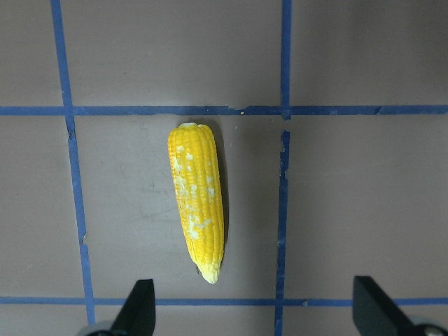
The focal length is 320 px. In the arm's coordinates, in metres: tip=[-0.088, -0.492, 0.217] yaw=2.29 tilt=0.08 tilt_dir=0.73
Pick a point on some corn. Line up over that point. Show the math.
Corn: pixel (192, 147)
Going straight down, the gripper lands at: (237, 181)
Gap right in the image ≈ -0.046 m
Gap up in the image ≈ 0.048 m
Image right, in the arm's axes = (cos(yaw), sin(yaw)) = (cos(2.29), sin(2.29)) = (-0.659, 0.752)
Image up, in the arm's axes = (-sin(yaw), cos(yaw)) = (-0.752, -0.659)
Move = gap right · image right + gap up · image up = -0.046 · (-0.659, 0.752) + 0.048 · (-0.752, -0.659) = (-0.006, -0.066) m
New position = tip + move = (-0.088, -0.492) + (-0.006, -0.066) = (-0.094, -0.558) m
Distance to move = √((-0.006)² + (-0.066)²) = 0.066 m
Already lined up (within 0.02 m)? 0.066 ≥ 0.02, so no
